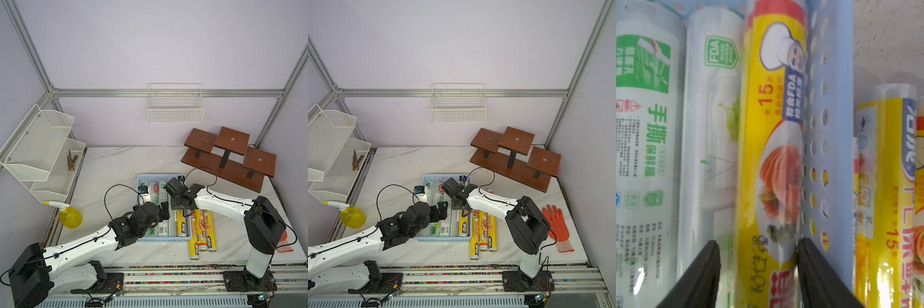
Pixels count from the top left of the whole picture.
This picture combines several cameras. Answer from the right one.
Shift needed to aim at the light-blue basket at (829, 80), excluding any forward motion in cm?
3.2 cm right, 7.9 cm up
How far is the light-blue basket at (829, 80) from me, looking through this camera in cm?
Around 8.0 cm
